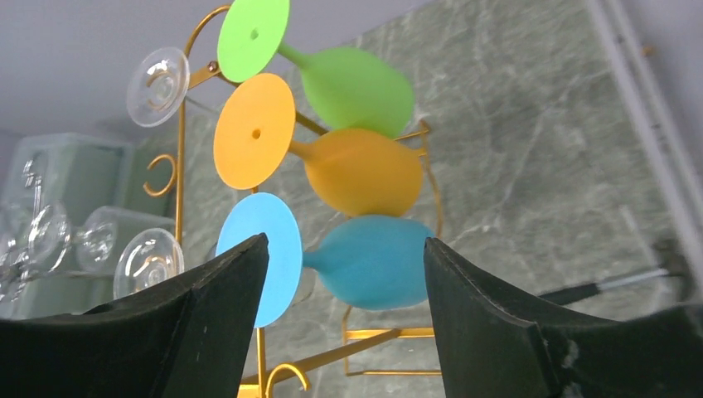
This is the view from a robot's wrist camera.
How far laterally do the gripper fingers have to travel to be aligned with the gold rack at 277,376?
4.0 cm to the left
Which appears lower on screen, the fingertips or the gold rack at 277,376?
the gold rack at 277,376
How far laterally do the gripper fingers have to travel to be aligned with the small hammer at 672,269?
34.4 cm to the right
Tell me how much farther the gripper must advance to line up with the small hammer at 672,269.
10.7 cm
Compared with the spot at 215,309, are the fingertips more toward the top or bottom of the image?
top
